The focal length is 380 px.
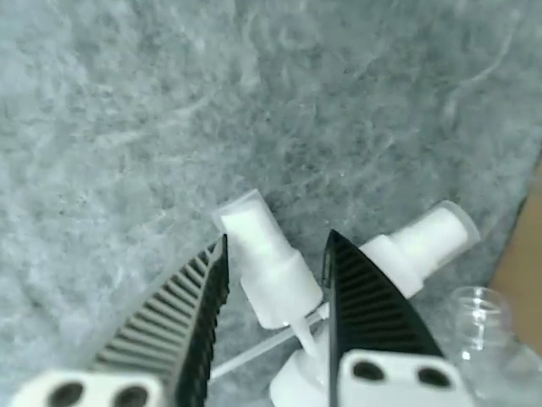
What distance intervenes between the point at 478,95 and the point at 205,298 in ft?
0.339

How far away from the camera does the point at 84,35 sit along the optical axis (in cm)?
11.1

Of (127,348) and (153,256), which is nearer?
(127,348)

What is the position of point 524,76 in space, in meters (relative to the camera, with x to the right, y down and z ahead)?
(0.080, -0.041, 0.120)

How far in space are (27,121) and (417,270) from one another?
130 millimetres

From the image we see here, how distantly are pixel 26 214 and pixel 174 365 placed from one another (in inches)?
3.14

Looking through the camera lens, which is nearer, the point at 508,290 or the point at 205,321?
the point at 205,321

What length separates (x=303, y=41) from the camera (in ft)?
0.372

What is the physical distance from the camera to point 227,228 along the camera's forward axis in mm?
118

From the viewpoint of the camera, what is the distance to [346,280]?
107 mm

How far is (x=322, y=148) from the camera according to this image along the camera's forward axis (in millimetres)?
123

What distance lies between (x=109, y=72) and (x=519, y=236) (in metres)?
0.145

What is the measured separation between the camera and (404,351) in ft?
0.274

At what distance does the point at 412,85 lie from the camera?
0.388ft

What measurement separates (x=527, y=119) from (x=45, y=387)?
0.148 m

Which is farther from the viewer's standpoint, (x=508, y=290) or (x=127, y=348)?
(x=508, y=290)

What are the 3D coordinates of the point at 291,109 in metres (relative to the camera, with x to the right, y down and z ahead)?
(0.007, -0.031, 0.119)

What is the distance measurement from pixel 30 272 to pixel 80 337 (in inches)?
1.15

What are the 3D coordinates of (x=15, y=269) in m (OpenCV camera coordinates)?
(-0.087, 0.021, 0.131)

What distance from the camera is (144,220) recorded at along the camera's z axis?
12.7cm

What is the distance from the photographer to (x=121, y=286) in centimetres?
13.4
